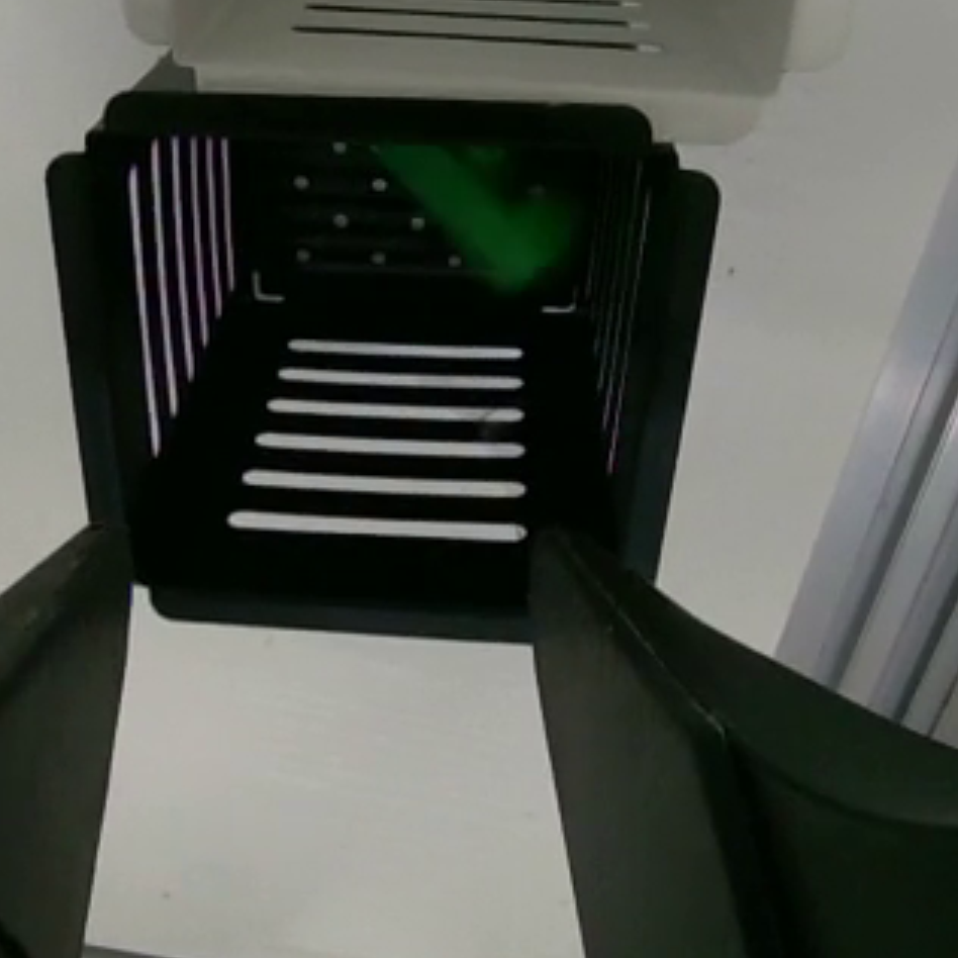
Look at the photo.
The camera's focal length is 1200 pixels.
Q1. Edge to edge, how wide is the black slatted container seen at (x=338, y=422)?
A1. Something like 8.6 cm.

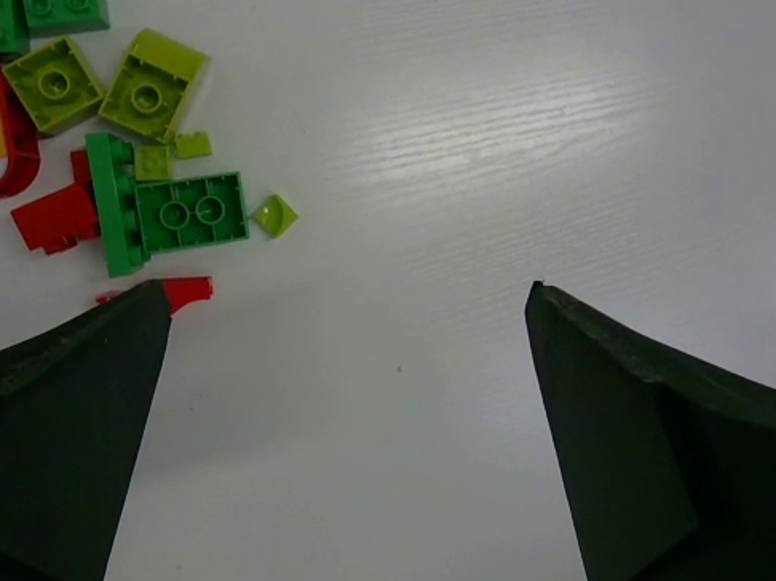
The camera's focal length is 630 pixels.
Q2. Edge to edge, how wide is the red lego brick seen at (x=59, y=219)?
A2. Something like 3.2 cm.

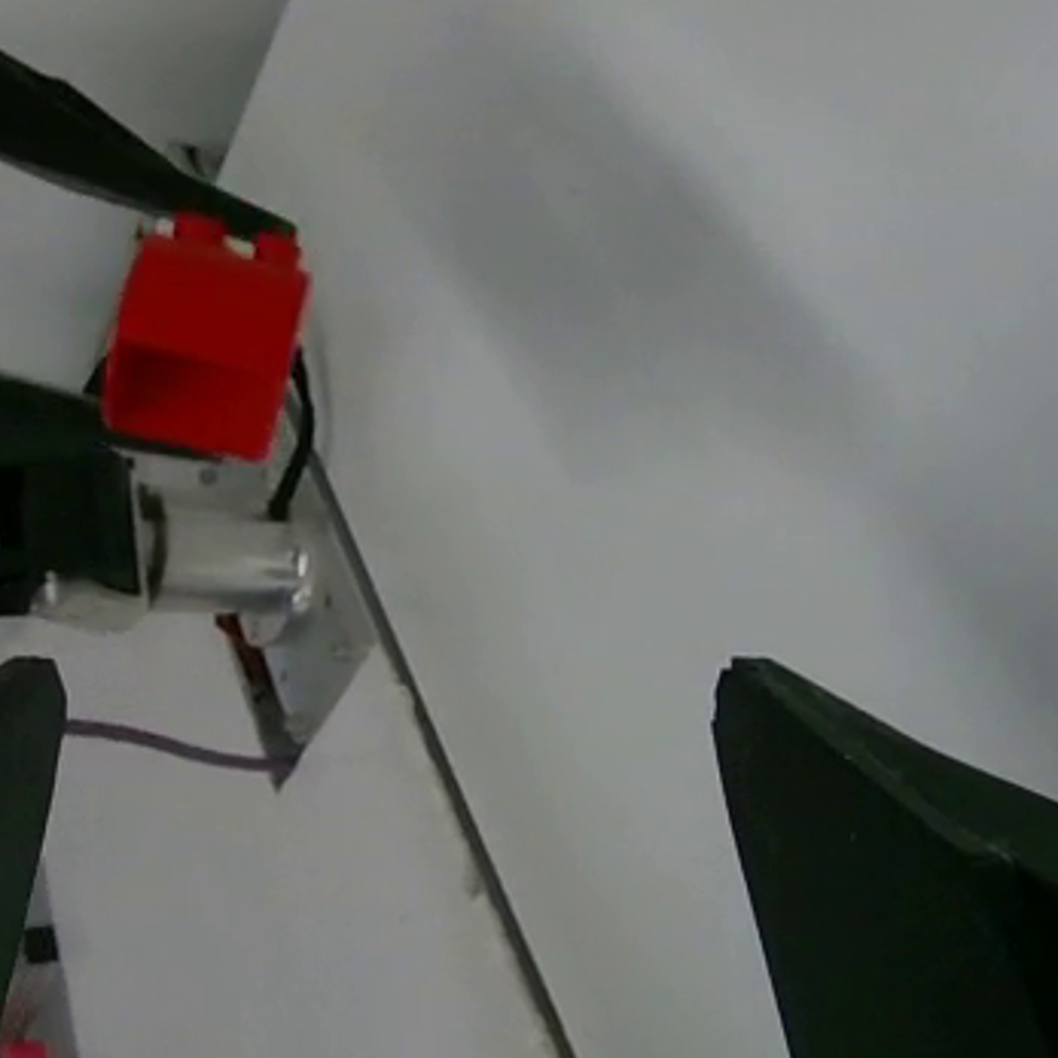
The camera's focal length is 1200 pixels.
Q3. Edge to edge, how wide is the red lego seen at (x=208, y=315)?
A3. Something like 3.3 cm.

